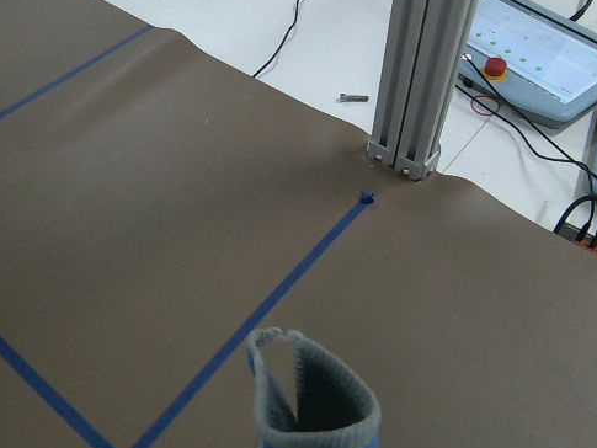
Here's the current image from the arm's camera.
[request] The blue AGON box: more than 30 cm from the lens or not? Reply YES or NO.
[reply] I'd need a view that shows the blue AGON box, and this one doesn't.
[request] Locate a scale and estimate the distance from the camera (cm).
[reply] I'd need a view that shows the scale, and this one doesn't.
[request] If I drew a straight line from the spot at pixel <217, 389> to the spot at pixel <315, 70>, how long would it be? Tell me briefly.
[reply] About 56.7 cm.
